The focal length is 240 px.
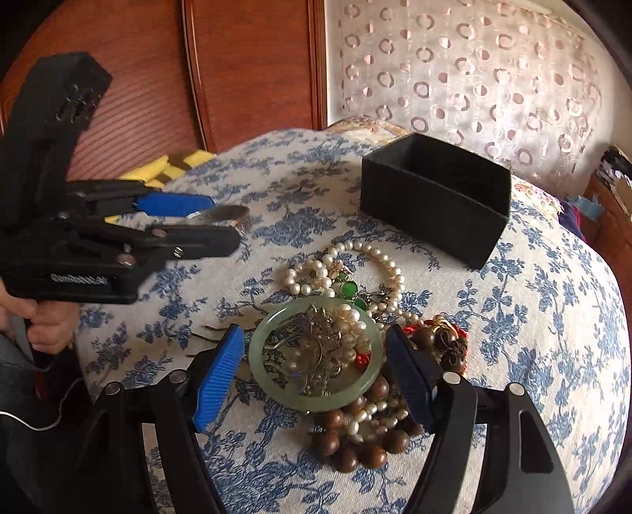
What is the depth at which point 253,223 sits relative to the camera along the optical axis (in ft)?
0.735

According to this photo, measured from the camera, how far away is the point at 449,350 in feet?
0.376

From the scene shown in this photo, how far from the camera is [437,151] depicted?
237 millimetres

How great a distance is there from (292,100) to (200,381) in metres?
1.284

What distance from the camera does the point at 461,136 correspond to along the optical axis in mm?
1498

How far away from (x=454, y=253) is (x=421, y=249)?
30mm

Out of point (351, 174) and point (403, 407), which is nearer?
point (403, 407)

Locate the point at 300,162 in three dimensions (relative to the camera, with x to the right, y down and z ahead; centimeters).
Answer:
(-2.0, -14.4, 31.3)

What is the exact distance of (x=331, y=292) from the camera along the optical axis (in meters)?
0.159

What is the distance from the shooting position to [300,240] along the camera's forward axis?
0.205 metres

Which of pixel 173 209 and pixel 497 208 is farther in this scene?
pixel 497 208

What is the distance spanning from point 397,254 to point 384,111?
213.4 cm

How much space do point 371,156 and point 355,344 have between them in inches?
6.10

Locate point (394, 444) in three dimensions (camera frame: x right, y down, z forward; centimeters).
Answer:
(3.9, 8.7, 9.1)

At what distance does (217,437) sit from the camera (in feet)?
0.337

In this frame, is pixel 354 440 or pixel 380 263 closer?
pixel 354 440

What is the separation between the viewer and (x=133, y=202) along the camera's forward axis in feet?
0.440

